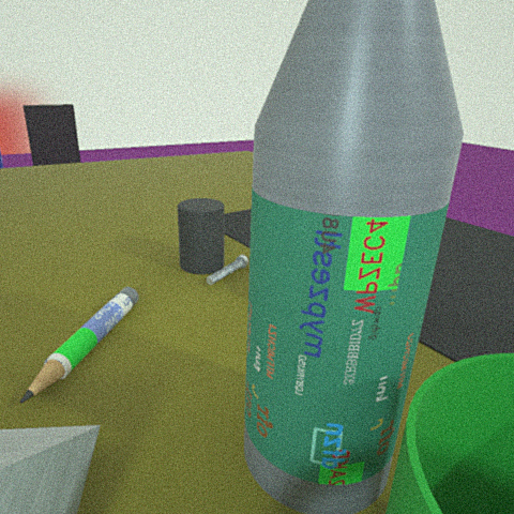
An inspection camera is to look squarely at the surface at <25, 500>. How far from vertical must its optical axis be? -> 90°
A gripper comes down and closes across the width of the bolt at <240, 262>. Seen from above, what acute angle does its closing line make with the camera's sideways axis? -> 30°
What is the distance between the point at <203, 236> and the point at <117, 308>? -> 8 cm
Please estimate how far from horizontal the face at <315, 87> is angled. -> 68°
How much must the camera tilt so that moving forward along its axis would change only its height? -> 67°
